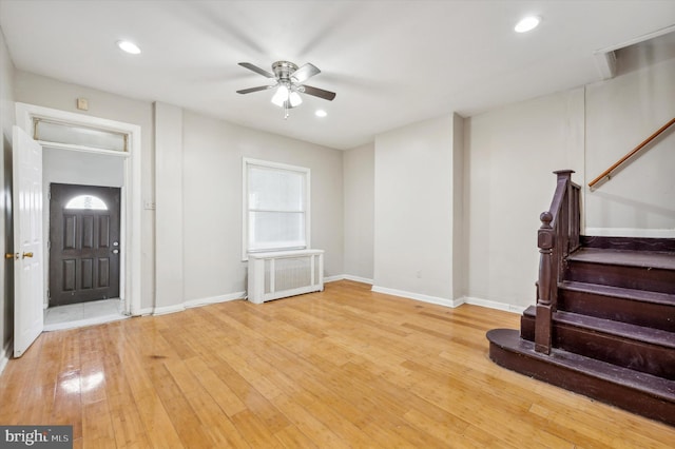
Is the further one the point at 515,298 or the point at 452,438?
the point at 515,298

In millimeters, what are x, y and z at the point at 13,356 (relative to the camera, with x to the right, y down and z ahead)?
(-2989, 1220, 2664)

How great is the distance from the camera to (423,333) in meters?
3.26

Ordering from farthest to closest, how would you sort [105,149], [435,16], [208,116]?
1. [208,116]
2. [105,149]
3. [435,16]

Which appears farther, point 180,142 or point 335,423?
point 180,142

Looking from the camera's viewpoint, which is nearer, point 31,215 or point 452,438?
point 452,438

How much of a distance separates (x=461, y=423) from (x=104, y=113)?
495 centimetres

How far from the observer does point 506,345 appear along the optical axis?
2480 millimetres

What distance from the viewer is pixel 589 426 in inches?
68.7

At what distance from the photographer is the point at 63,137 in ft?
11.6

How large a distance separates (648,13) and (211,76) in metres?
4.04

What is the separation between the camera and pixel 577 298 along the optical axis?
8.14 ft

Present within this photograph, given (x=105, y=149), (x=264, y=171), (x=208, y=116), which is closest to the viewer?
(x=105, y=149)

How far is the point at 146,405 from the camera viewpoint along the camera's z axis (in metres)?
1.98

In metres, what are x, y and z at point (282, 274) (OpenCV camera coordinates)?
(-0.94, 0.85, 4.89)

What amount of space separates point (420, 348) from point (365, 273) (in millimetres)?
3331

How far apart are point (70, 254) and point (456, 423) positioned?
235 inches

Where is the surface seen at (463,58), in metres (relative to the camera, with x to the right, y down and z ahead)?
(1.28, -1.69, 2.95)

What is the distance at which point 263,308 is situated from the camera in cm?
432

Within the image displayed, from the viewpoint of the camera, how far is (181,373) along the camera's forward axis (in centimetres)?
240

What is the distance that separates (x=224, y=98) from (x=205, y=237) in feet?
6.82

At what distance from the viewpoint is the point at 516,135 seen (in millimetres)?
4047

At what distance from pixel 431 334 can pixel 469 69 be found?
2.95m
